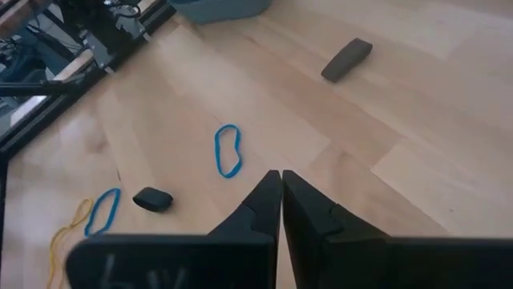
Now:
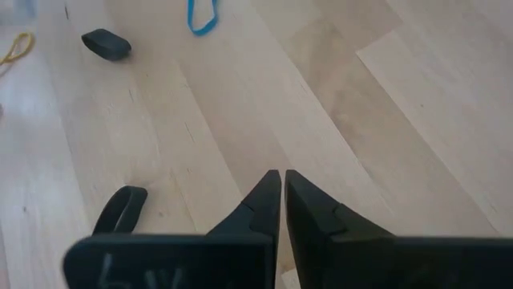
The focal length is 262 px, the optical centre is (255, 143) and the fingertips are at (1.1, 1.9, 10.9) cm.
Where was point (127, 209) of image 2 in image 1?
out of view
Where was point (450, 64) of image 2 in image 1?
[464, 166]
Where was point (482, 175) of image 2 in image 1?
out of view
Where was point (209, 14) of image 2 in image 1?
[234, 159]
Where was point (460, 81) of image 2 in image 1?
[480, 181]
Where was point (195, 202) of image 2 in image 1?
out of view
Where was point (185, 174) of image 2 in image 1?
out of view
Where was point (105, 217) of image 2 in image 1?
out of view
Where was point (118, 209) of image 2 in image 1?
out of view
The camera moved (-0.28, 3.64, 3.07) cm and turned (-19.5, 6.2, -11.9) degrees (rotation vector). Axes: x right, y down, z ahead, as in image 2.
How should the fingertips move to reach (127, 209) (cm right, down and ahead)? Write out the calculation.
Same point in image 1: out of view, so can't triangulate
Estimated depth ≈ 21.4 cm
Right of the camera = (x − centre x) × depth / focal length = (127 − 255) × 21.4 / 262 = -10.5 cm
Down from the camera = (y − centre y) × depth / focal length = (209 − 143) × 21.4 / 262 = 5.4 cm
Offset = (right, down, depth) − fingertips = (-10.5, 5.4, 21.4) − (1.1, 1.9, 10.9) = (-11.6, 3.5, 10.5) cm
If I closed now, would that point be between the fingertips? no
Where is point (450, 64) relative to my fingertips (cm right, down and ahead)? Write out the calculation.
Same point in image 1: (464, 166)
Lens distortion: small
With the camera's turn undone = (464, 166) rotated by (19.5, -6.2, 11.9) degrees = (422, 115)
Disparity in y = 115 − 64 = 51 px
Pixels from centre = 115 − 143 = -28 px
Depth = (focal length × move down − pixels from centre × move ahead) / disparity = (262 × 3.64 − (-28) × 3.07) / 51 = (953.68 − (-85.96)) / 51 = 1039.64 / 51 = 20.4 cm
Right of the camera ≈ 15.5 cm
Down from the camera ≈ -6.2 cm
Offset = (right, down, depth) − fingertips = (15.5, -6.2, 20.4) − (1.1, 1.9, 10.9) = (14.4, -8.1, 9.5) cm
If I closed now, would that point be between the fingertips? no
